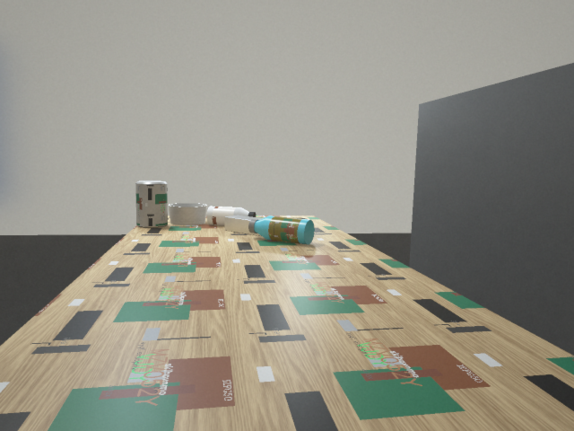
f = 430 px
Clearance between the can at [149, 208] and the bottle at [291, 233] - 25.1 cm
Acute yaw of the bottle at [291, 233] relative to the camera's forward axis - 62 deg
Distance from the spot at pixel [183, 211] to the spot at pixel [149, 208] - 8.9 cm
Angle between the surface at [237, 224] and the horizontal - 90 deg
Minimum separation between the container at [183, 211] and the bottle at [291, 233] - 21.8 cm
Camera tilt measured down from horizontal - 7 deg
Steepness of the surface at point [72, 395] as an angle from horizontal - 0 deg
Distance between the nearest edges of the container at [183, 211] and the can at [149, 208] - 1.4 cm
